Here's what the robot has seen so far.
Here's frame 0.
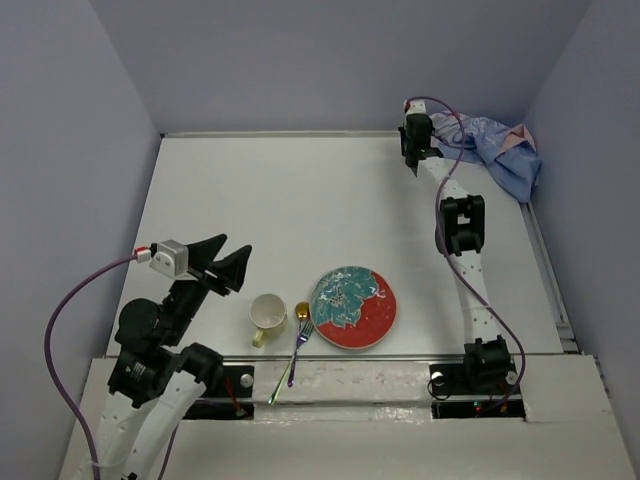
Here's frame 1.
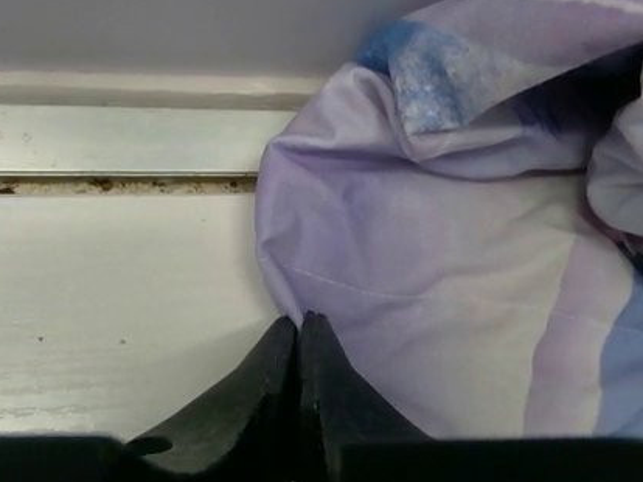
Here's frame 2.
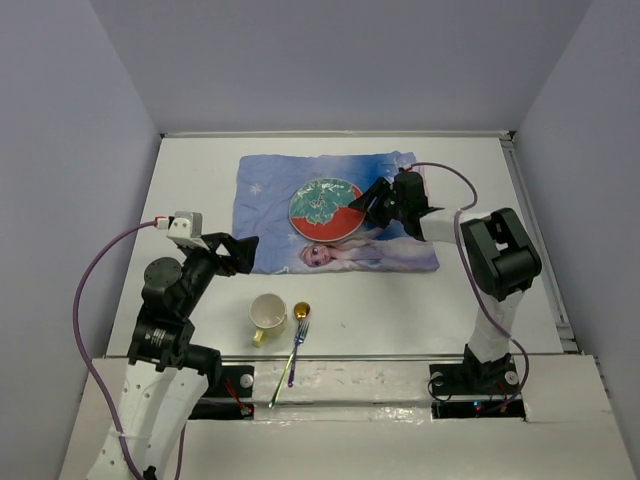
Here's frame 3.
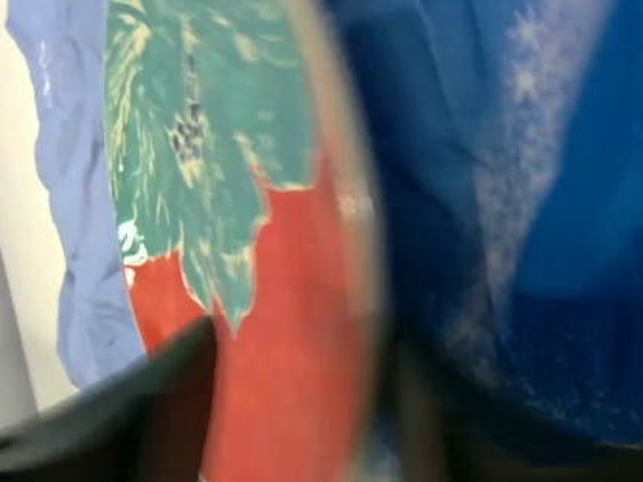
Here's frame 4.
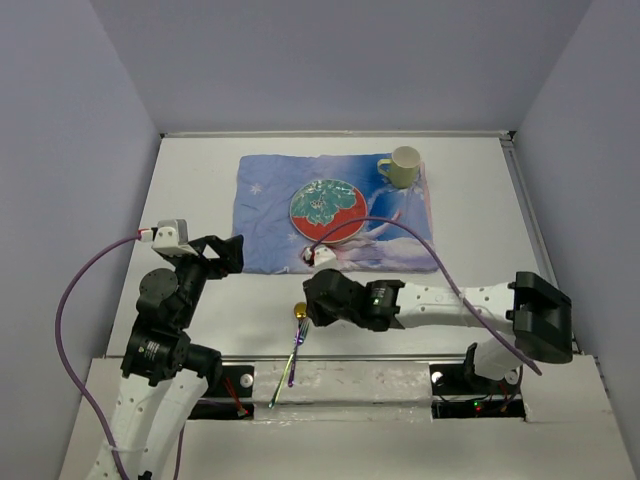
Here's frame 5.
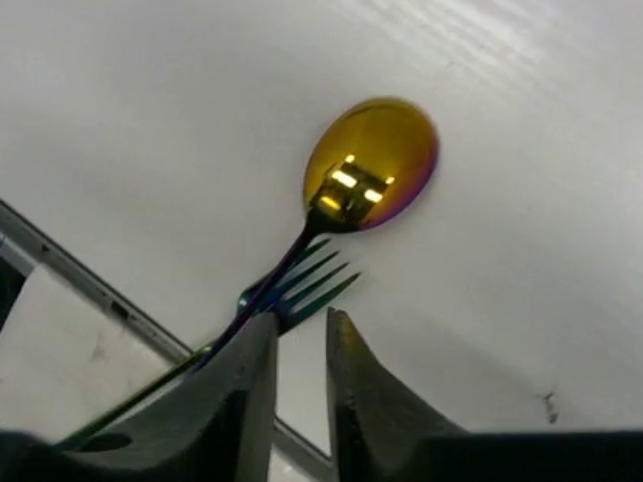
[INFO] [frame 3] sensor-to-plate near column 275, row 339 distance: 196 mm
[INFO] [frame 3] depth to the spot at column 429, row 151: 145 mm
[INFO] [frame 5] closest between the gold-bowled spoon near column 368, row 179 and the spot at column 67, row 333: the gold-bowled spoon near column 368, row 179
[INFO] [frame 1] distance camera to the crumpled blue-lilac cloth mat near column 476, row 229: 163 mm
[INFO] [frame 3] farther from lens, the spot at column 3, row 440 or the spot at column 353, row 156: the spot at column 353, row 156
